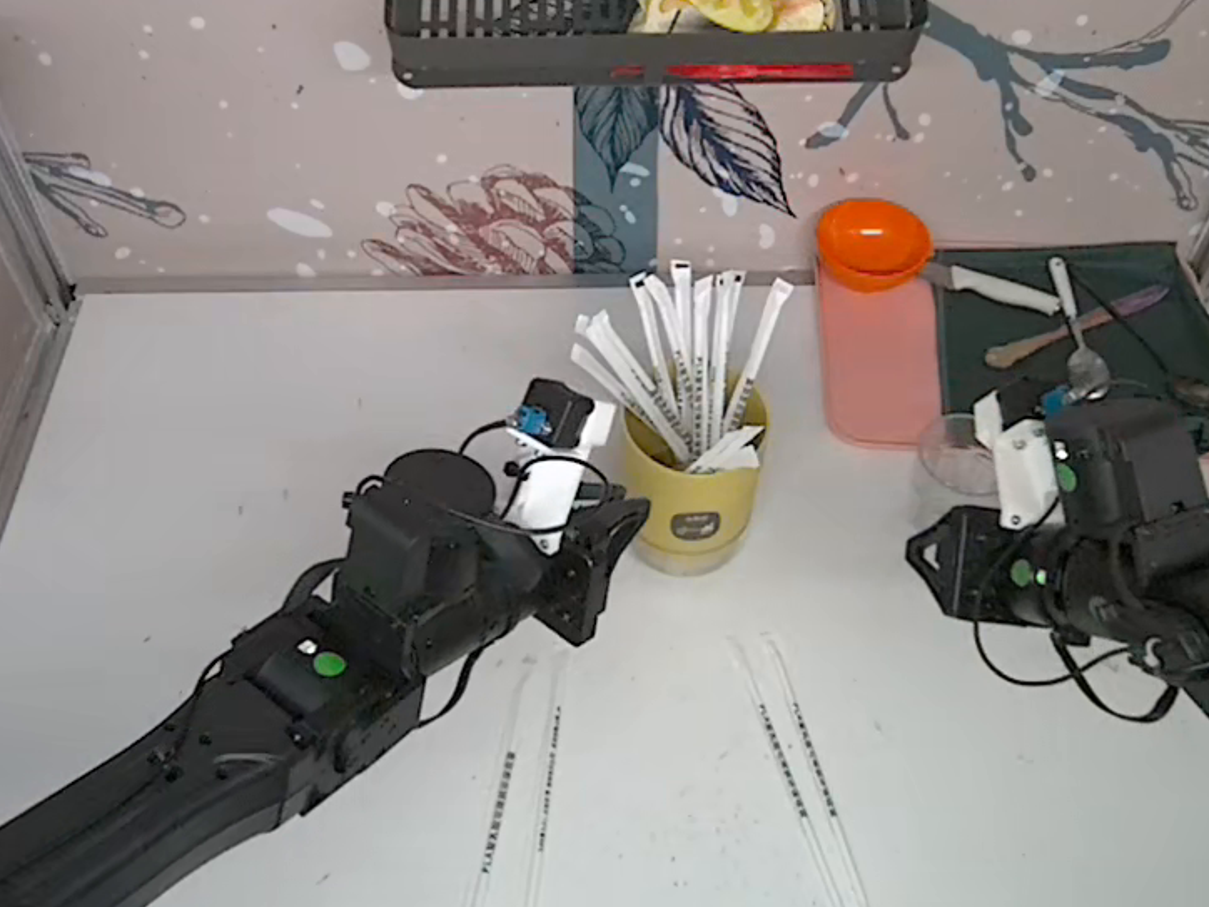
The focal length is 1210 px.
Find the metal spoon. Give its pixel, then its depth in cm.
(1089, 376), 114.6 cm
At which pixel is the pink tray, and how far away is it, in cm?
(880, 353), 116.4 cm
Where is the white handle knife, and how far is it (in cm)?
(961, 276), 121.7 cm
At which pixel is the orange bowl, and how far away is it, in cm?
(862, 244), 121.4 cm
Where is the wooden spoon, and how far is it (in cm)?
(999, 359), 115.2 cm
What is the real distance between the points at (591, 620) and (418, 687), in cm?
13.1
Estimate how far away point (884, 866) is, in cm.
86.3
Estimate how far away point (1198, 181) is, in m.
1.218
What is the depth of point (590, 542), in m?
0.681
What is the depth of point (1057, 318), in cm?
118.1
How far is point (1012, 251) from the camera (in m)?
1.235
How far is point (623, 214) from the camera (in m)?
1.235
